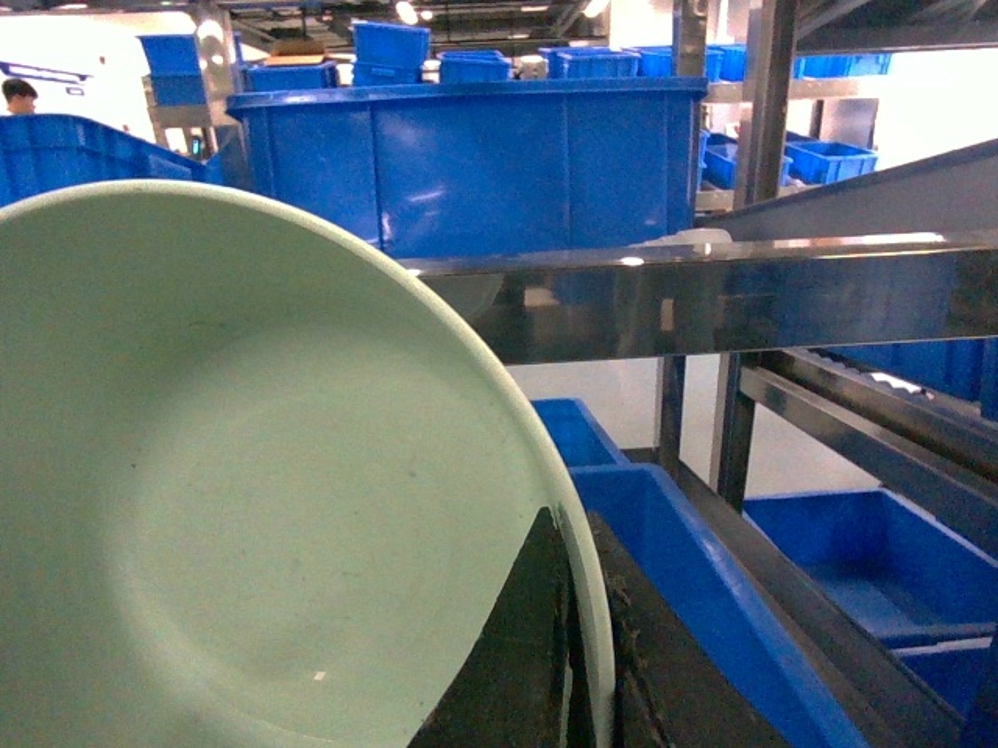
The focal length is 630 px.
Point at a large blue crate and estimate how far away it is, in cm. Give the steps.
Pixel: (414, 167)
Edges: (254, 178), (690, 160)
Size in the image = √((690 − 254)² + (178 − 160)²) = 436 px
Real size ≈ 44.9 cm
Depth = focal length × real size / size in the image = 630 × 44.9 / 436 = 64.9 cm
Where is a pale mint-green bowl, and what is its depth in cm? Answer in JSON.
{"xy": [278, 476], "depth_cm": 12.1}
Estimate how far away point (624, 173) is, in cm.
65.0
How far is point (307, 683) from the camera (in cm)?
12.3
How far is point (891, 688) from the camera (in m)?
0.534
